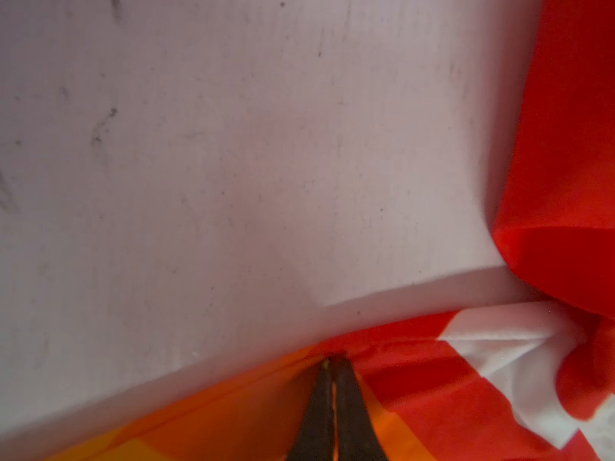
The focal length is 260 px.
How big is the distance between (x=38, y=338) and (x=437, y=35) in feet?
0.493

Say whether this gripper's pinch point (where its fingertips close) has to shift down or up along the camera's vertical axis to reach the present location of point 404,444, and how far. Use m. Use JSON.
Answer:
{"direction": "down", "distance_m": 0.032}

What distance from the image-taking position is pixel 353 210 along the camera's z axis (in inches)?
3.48

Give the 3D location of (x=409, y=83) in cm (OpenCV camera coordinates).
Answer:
(3.5, -4.6, 8.3)

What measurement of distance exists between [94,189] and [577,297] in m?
0.167

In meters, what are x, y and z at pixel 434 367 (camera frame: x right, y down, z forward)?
(0.052, 0.052, 0.101)

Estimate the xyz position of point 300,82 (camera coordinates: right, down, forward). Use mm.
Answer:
(-2, -43, 80)

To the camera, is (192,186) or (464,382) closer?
(192,186)

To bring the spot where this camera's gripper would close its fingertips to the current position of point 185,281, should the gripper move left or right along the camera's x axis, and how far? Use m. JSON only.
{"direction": "left", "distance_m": 0.047}

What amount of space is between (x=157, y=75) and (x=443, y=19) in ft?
0.297

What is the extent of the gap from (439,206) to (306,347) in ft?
0.226

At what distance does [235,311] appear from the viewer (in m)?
0.089

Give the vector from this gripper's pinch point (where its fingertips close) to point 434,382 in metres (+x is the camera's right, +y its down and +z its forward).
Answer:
(0.042, 0.008, 0.004)

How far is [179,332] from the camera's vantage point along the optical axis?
0.088 meters

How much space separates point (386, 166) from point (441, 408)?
9.7 centimetres

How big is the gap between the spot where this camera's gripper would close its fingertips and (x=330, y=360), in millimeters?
9

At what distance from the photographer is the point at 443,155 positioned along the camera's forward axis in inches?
3.47

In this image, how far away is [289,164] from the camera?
83 mm

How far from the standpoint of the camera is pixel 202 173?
0.081 meters

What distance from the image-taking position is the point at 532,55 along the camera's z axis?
0.281 feet

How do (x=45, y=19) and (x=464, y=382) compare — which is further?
(x=464, y=382)

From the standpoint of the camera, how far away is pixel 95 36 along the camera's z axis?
0.072 meters

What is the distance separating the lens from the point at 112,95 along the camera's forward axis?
2.95 inches

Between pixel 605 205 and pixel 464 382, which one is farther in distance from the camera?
pixel 464 382

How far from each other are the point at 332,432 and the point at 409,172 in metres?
0.077
